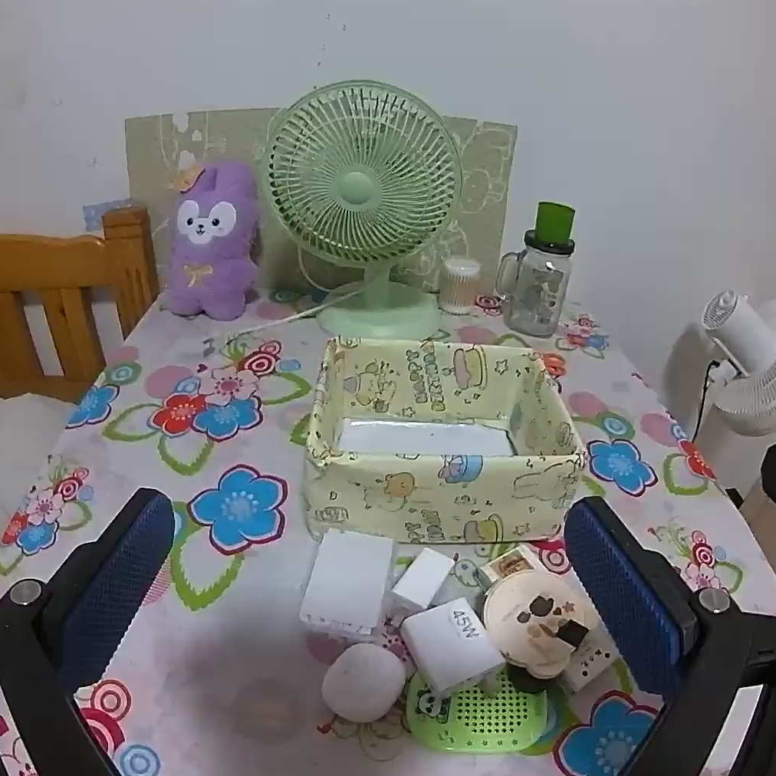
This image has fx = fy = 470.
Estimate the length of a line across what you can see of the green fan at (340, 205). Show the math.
Physical span: about 20.6 cm
Opposite edges: (266, 194), (447, 222)
Span in the image = sqrt((447 - 266)^2 + (222 - 194)^2) = 183 px
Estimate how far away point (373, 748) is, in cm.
21.4
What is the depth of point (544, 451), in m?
0.36
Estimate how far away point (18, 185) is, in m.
0.61
